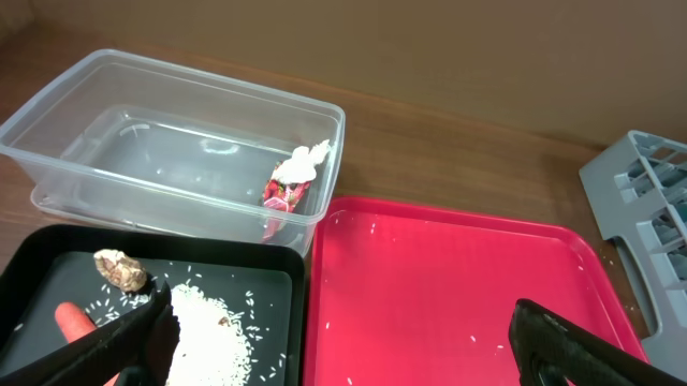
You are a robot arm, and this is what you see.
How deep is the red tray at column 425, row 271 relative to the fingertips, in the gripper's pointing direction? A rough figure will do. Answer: 0.28 meters.
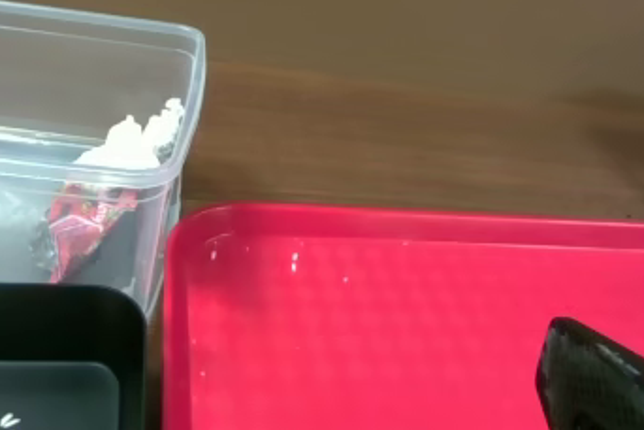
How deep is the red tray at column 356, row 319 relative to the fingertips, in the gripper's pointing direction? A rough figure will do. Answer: 0.19 meters.
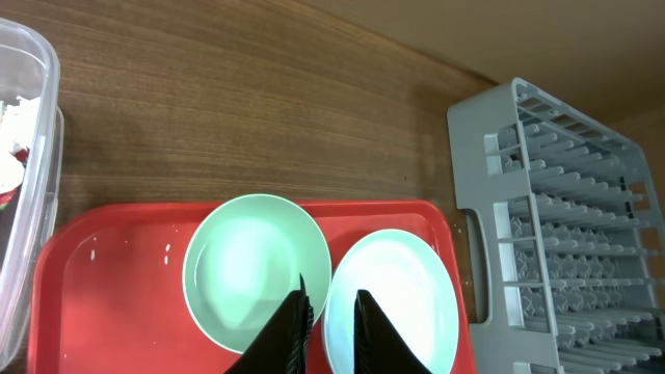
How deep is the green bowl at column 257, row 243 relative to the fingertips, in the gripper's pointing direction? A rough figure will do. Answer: 0.18 meters.
